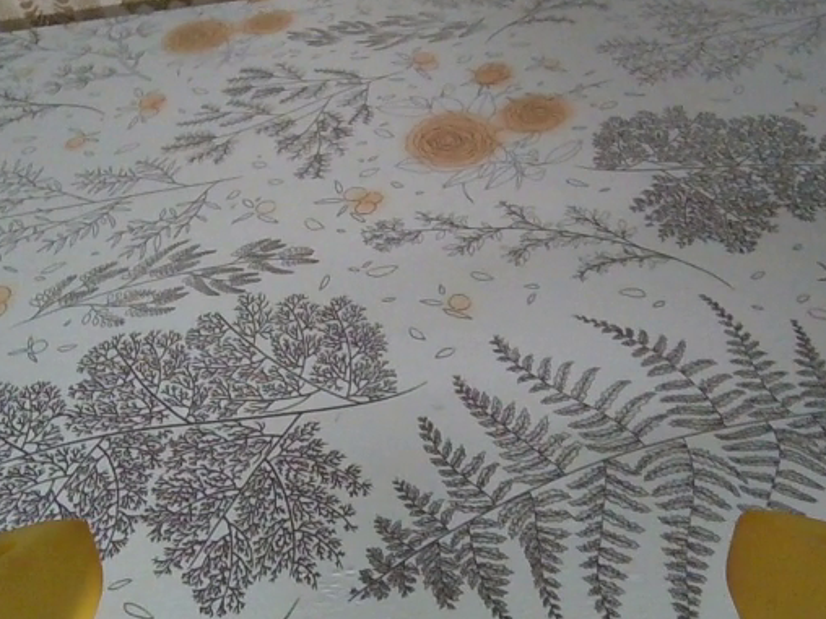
Straight-line distance, gripper fingertips to the sheet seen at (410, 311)? Answer in cm. Number only.
Answer:
13.1
